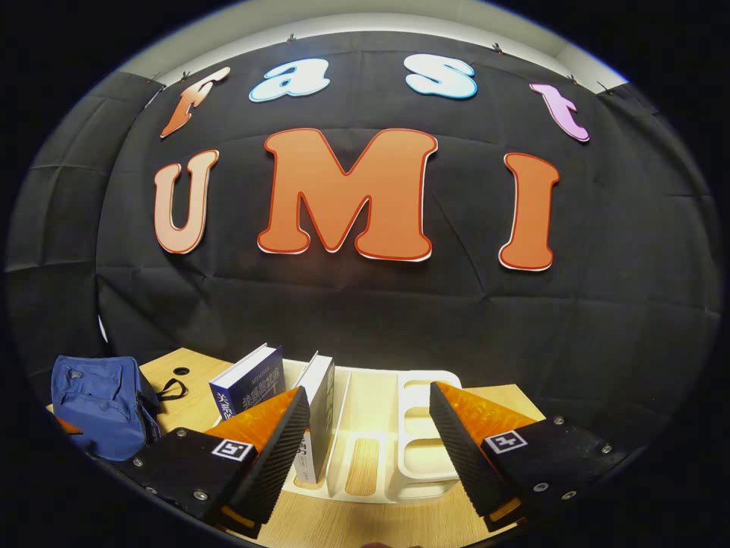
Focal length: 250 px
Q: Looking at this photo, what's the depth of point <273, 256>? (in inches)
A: 18.3
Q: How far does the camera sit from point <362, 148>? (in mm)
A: 392
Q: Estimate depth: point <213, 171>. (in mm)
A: 436
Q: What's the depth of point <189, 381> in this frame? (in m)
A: 0.461
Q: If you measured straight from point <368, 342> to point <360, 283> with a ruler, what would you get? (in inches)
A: 5.9
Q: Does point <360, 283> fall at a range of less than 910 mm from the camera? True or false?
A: true
